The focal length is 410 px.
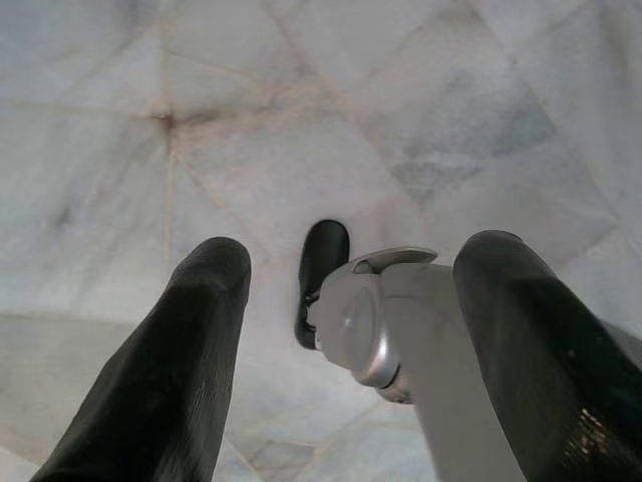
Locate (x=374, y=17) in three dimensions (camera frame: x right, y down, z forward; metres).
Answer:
(0.075, -0.326, 0.595)

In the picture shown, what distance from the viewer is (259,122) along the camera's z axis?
60.8cm

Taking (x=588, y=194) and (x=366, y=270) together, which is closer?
(x=366, y=270)

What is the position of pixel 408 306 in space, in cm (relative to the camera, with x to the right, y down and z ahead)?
(5.2, 4.1, 25.0)

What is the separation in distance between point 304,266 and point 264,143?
0.639ft

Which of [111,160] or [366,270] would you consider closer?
[366,270]

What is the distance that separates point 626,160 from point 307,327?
1.825ft

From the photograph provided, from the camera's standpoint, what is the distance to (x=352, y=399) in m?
0.641

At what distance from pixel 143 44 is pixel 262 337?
0.472 m

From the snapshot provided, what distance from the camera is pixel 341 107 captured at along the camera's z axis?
0.608 metres

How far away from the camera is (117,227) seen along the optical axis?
24.47 inches

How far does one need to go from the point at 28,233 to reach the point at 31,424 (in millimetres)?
309

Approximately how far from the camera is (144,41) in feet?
1.945

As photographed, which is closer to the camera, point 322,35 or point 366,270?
point 366,270

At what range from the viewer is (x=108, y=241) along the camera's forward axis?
2.043ft

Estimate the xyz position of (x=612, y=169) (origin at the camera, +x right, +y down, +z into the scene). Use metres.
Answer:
(0.448, -0.109, 0.628)

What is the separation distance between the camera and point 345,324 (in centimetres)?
31.8

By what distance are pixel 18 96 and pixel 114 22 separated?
0.180m

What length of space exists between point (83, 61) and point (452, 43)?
54.6 cm

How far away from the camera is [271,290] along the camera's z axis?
0.630 meters

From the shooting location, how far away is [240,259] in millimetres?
98
